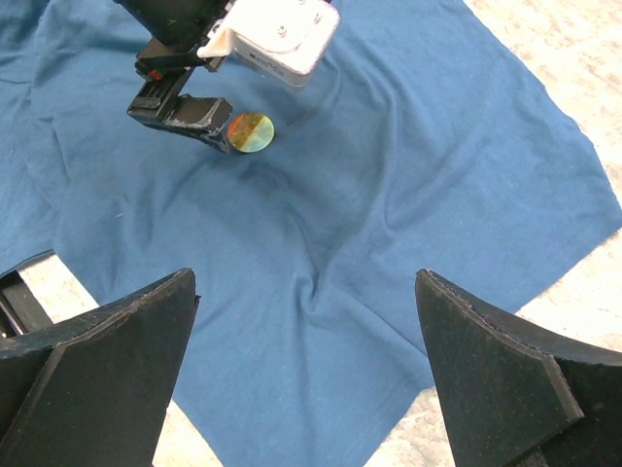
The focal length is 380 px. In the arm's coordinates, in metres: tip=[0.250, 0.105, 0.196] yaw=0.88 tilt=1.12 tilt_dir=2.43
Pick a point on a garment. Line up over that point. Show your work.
Garment: pixel (424, 153)
Where the gripper would land: (305, 304)
Gap right in the picture ≈ 0.111 m
Gap up in the picture ≈ 0.141 m
Picture right, in the arm's axes = (cos(yaw), sin(yaw)) = (cos(0.88), sin(0.88)) = (0.637, 0.771)
Picture up, in the arm's axes = (-sin(yaw), cos(yaw)) = (-0.771, 0.637)
Move = gap right · picture right + gap up · picture up = 0.111 · (0.637, 0.771) + 0.141 · (-0.771, 0.637) = (-0.038, 0.175) m
New position = tip + move = (0.250, 0.105) + (-0.038, 0.175) = (0.212, 0.280) m
Length of the move = √((-0.038)² + 0.175²) = 0.179 m
Lined up already (within 0.02 m)? 0.179 ≥ 0.02, so no
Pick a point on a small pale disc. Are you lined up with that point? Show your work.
Small pale disc: pixel (251, 130)
Where the gripper would land: (305, 304)
Gap right in the picture ≈ -0.052 m
Gap up in the picture ≈ 0.158 m
Picture right, in the arm's axes = (cos(yaw), sin(yaw)) = (cos(0.88), sin(0.88)) = (0.637, 0.771)
Picture up, in the arm's axes = (-sin(yaw), cos(yaw)) = (-0.771, 0.637)
Move = gap right · picture right + gap up · picture up = -0.052 · (0.637, 0.771) + 0.158 · (-0.771, 0.637) = (-0.155, 0.061) m
New position = tip + move = (0.250, 0.105) + (-0.155, 0.061) = (0.095, 0.166) m
Length of the move = √((-0.155)² + 0.061²) = 0.167 m
Lined up (within 0.02 m)? 0.167 ≥ 0.02, so no
